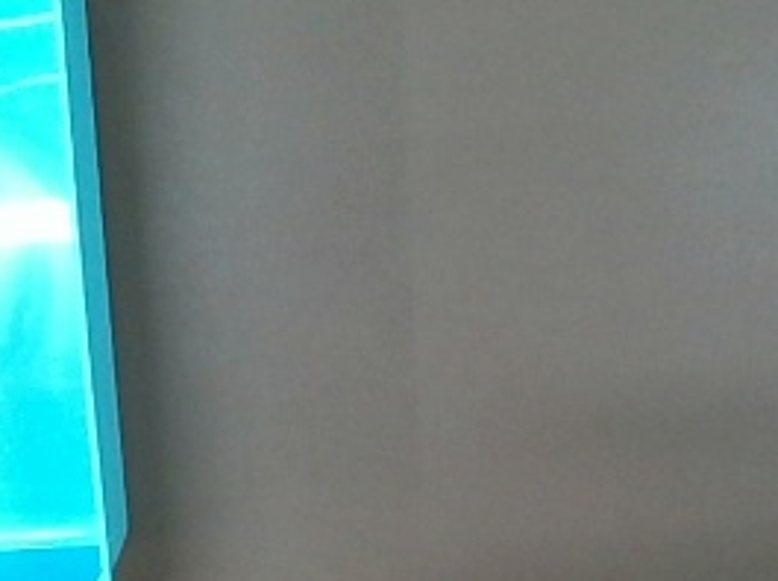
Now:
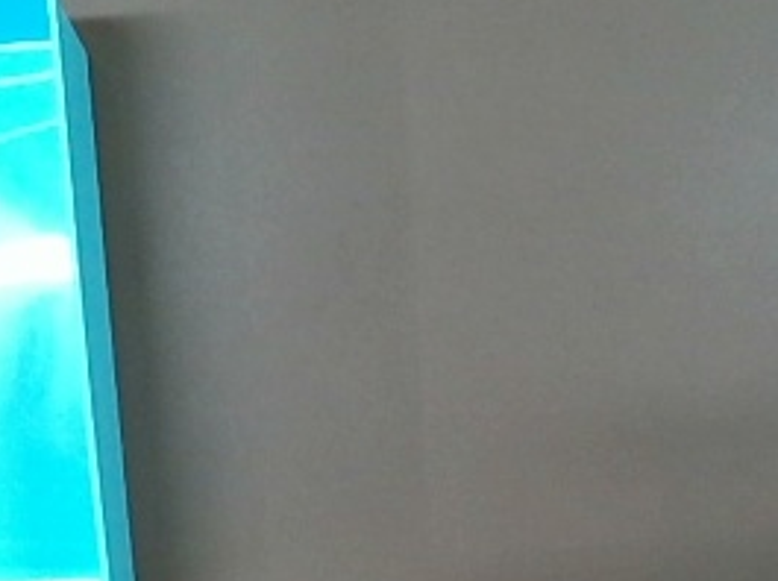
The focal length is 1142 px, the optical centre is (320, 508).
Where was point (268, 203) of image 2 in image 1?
[265, 149]
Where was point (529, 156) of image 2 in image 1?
[527, 105]
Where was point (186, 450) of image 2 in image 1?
[181, 395]
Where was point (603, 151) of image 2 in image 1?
[600, 100]
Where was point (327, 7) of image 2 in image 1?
out of view
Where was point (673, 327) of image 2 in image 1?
[667, 277]
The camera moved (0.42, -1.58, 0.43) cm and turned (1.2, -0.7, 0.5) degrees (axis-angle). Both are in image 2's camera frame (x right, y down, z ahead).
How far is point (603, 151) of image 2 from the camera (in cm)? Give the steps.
In image 1: (600, 100)
Lens distortion: small
With the camera's turn undone = (600, 100) rotated by (-1.2, 0.7, -0.5) degrees = (609, 123)
Parallax in y = 123 - 151 = -28 px
Pixels from centre = 123 - 508 = -385 px
Depth = (focal length * move down - pixels from centre * move ahead) / parallax = (1142 * (-1.58) - (-385) * 0.43) / (-28) = (-1804.36 - (-165.55)) / (-28) = -1638.81 / (-28) = 58.5 cm
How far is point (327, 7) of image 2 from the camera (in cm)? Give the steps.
In image 1: out of view, so can't triangulate
Depth by eye ≈ 58.3 cm
